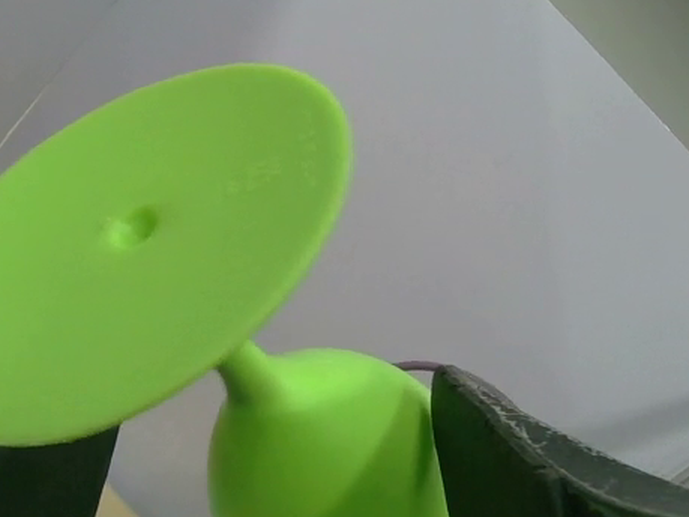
Operator: Which is the more faraway one, the spot at (237, 142) or the spot at (448, 202)?
Robot: The spot at (448, 202)
Operator: Out of the spot at (63, 151) and the spot at (574, 435), which is closer in?
Robot: The spot at (63, 151)
Operator: camera to the spot at (482, 218) distance pls
Measure in centimetres.
Robot: 78.2 cm
Operator: How far from the camera would you say the spot at (0, 41) is (centimetres)?
Robot: 70.4 cm
Operator: So how far away from us is the spot at (526, 111) in this picture (centimetres)?
Robot: 76.1 cm
